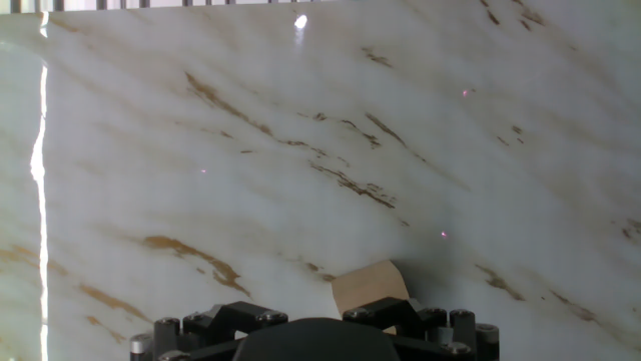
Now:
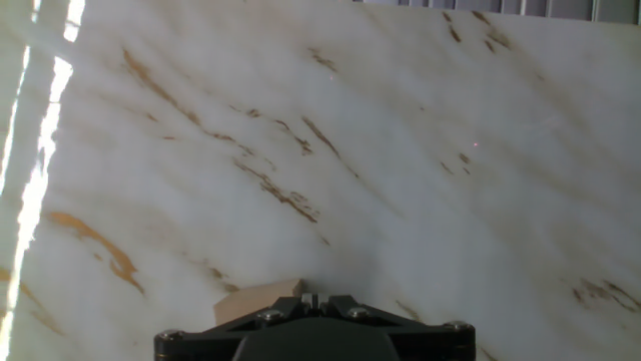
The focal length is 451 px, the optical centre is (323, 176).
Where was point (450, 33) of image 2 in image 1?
[488, 17]
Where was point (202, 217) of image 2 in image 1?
[290, 219]
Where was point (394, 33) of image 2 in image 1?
[438, 24]
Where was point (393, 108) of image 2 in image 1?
[447, 94]
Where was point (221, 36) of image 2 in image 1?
[278, 48]
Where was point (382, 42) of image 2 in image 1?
[428, 34]
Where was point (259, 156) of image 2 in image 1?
[333, 156]
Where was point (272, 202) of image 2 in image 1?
[351, 195]
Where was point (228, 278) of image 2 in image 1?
[323, 269]
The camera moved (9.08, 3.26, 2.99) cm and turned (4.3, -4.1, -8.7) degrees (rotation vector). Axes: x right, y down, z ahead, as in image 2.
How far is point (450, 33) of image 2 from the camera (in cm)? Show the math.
Same point in image 1: (488, 17)
Lens distortion: small
Corrected for the turn = (488, 17) rotated by (-4.3, 4.1, 8.7) degrees = (542, 79)
Disparity in x = 542 - 450 = 92 px
Pixels from centre = 542 - 323 = 219 px
Depth = (focal length * move right - pixels from centre * move ahead) / disparity = (451 * 9.08 - 219 * 2.99) / 92 = (4095.08 - 654.81) / 92 = 3440.27 / 92 = 37.4 cm
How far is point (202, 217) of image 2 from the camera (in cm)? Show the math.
Same point in image 1: (290, 219)
Lens distortion: small
Corrected for the turn = (290, 219) rotated by (-4.3, 4.1, 8.7) degrees = (313, 250)
Disparity in x = 313 - 202 = 111 px
Pixels from centre = 313 - 323 = -10 px
Depth = (focal length * move right - pixels from centre * move ahead) / disparity = (451 * 9.08 - (-10) * 2.99) / 111 = (4095.08 - (-29.9)) / 111 = 4124.98 / 111 = 37.2 cm
